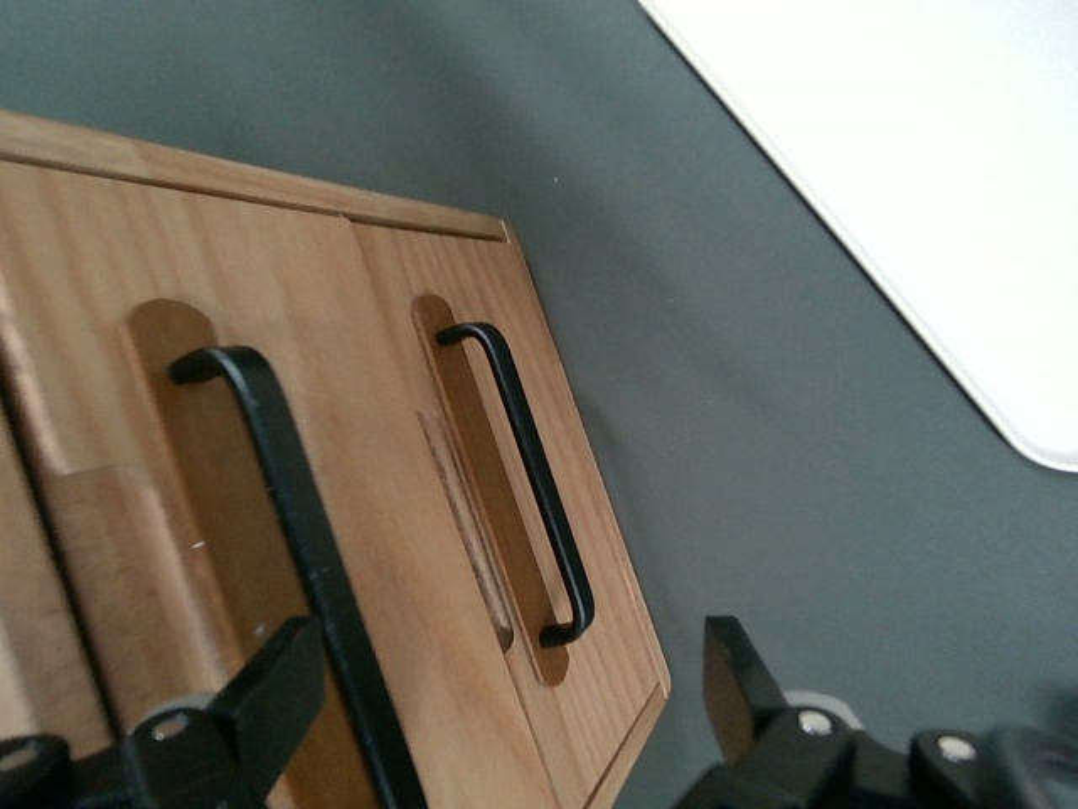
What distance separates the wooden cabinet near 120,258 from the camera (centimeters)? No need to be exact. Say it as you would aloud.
Nineteen centimetres.

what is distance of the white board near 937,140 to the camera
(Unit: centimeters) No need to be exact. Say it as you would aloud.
Thirty-two centimetres.

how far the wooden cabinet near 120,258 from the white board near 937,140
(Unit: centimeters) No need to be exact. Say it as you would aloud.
Thirty-six centimetres.

